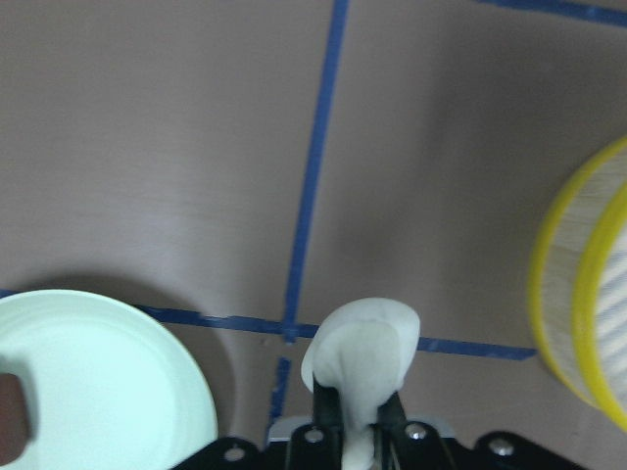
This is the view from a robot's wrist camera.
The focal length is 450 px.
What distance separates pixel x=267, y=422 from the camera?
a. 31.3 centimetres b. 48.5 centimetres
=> a
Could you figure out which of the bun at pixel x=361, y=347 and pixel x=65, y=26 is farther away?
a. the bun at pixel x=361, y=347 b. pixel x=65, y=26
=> b
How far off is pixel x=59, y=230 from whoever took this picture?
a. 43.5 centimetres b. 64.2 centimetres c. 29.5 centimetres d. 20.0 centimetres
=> c
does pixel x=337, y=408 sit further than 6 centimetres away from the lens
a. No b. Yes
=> b
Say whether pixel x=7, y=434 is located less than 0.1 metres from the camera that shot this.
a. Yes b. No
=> b
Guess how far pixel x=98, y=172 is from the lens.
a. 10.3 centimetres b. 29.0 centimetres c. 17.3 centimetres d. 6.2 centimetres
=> b
